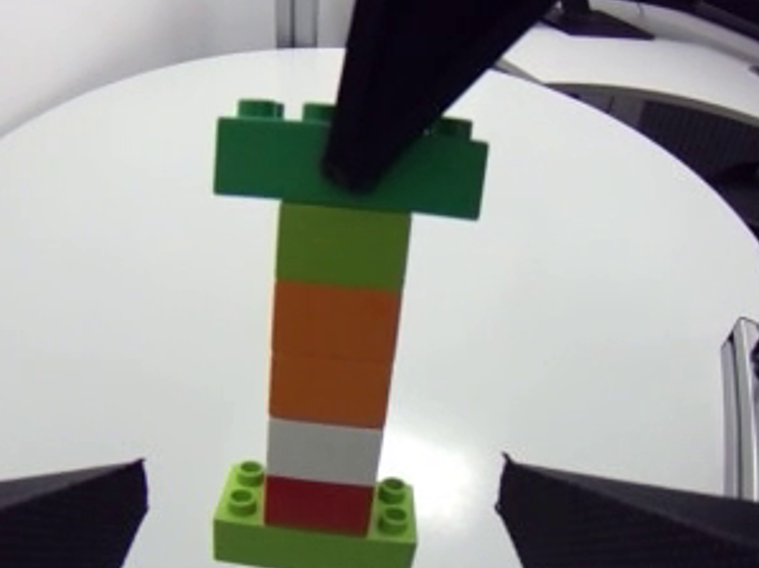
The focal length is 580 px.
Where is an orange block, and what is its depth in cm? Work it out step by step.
Pixel: (331, 391)
Edges: (270, 385), (386, 395)
Apparent span = √((386 − 270)² + (395 − 385)²) = 116 px
Real span ≈ 3.0 cm
Depth = focal length × real span / apparent span = 580 × 3.0 / 116 = 15.0 cm
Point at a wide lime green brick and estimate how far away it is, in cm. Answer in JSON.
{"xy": [257, 546], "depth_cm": 16.5}
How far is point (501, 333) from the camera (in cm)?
41.2
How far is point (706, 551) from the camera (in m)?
0.05
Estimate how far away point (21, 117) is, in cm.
71.6
